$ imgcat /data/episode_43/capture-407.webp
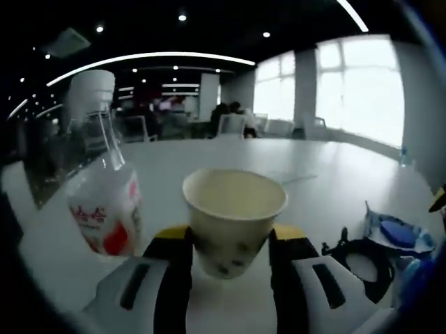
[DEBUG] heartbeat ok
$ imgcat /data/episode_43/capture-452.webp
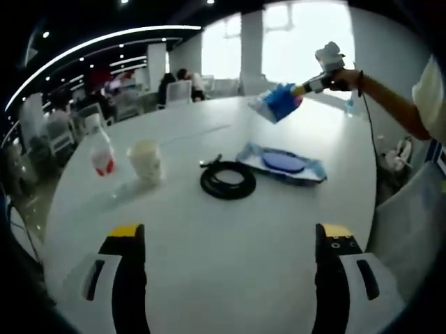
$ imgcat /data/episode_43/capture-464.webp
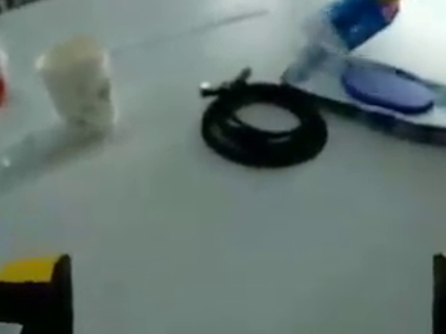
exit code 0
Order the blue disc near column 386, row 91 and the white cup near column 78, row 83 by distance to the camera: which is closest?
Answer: white cup
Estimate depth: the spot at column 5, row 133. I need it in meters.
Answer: 0.30
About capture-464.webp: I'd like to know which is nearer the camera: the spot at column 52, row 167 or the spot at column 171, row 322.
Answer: spot at column 171, row 322
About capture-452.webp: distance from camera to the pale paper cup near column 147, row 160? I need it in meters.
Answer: 0.25
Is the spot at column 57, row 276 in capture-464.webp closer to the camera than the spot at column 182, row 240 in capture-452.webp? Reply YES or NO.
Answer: YES
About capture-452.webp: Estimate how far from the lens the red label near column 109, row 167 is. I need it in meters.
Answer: 0.21
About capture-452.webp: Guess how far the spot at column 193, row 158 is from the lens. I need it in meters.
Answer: 0.37
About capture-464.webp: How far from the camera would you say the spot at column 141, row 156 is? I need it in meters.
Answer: 0.27
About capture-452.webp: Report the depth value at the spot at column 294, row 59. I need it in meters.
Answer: 1.79
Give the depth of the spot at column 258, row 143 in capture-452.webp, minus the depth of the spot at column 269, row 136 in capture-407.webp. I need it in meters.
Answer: -1.99
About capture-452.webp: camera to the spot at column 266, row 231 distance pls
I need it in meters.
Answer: 0.20
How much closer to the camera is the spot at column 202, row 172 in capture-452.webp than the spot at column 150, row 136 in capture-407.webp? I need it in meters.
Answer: 1.65
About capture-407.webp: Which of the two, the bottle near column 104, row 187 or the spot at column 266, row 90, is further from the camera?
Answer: spot at column 266, row 90
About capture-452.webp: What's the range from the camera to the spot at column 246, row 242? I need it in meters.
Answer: 0.19
